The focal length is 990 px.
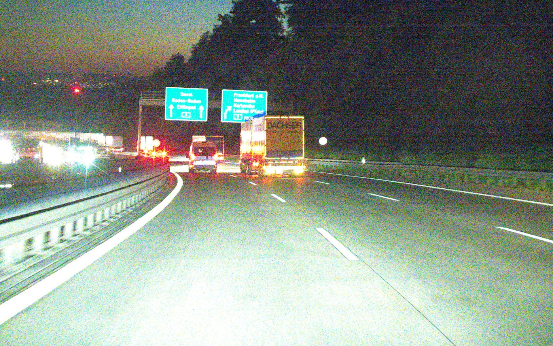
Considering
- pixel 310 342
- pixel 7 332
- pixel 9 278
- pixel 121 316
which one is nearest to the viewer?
pixel 310 342

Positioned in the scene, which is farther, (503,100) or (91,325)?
(503,100)

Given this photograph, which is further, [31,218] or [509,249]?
[509,249]

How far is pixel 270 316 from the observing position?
9469 millimetres

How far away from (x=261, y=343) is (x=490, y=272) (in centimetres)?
568

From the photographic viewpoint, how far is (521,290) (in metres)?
11.2

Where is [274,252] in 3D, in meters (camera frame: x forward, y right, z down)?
(15.76, 0.00, 1.31)

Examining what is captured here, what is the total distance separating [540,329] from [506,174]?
130ft

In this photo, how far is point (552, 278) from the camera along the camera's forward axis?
12.3 m

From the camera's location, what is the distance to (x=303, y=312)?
9771 mm

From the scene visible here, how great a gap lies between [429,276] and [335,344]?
4719 millimetres

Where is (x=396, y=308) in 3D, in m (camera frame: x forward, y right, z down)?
(10.02, 1.24, 1.40)

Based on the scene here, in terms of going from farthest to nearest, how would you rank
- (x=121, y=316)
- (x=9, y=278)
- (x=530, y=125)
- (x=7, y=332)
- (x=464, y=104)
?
(x=464, y=104) > (x=530, y=125) > (x=9, y=278) > (x=121, y=316) > (x=7, y=332)

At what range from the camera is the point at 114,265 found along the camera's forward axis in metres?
13.8

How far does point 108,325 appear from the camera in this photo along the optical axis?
29.5ft

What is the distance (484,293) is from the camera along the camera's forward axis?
11059 millimetres

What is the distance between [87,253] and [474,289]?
688 cm

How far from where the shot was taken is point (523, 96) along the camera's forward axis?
5332cm

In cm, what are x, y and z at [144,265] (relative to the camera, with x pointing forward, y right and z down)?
(1387, -184, 134)

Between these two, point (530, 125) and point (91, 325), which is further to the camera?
point (530, 125)

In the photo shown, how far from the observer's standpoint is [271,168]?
61982 mm

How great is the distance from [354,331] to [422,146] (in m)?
62.3

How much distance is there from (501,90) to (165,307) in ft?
188
